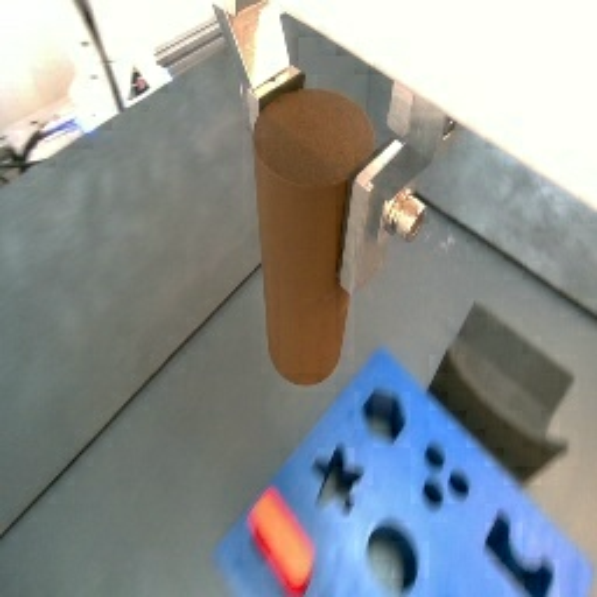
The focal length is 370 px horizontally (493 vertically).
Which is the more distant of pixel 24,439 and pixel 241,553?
Looks like pixel 24,439.
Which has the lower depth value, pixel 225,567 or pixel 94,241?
Pixel 225,567, it seems.
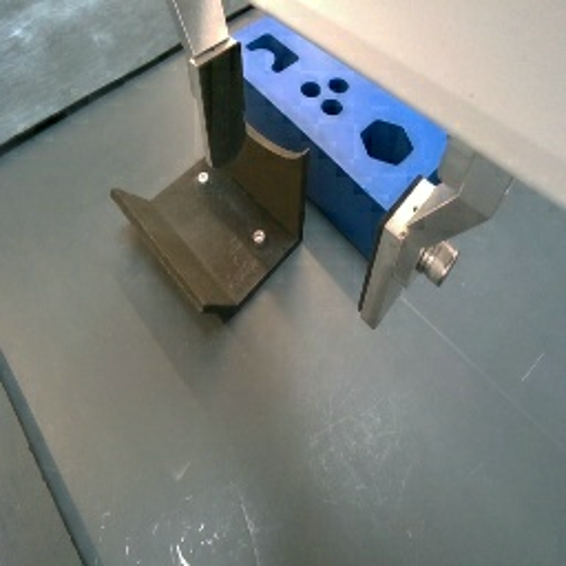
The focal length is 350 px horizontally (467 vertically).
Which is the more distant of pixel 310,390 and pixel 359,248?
Looks like pixel 359,248.
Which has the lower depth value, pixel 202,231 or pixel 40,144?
Pixel 202,231, it seems.
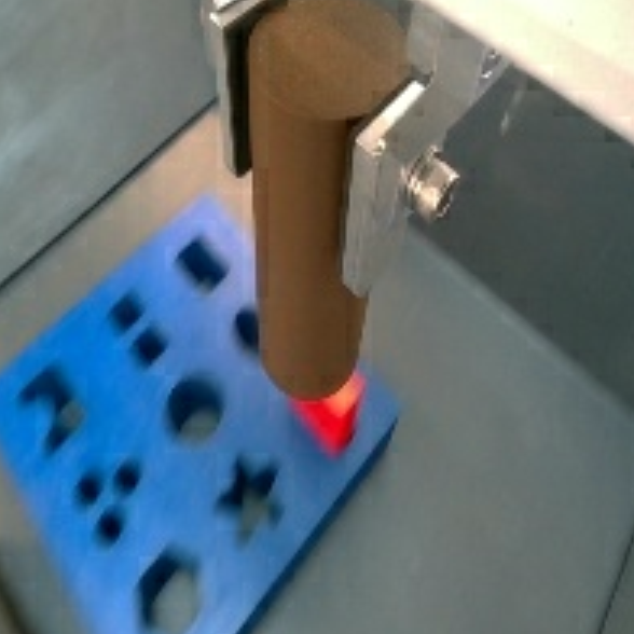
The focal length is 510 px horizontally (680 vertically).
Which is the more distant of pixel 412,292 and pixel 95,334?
Looks like pixel 412,292.
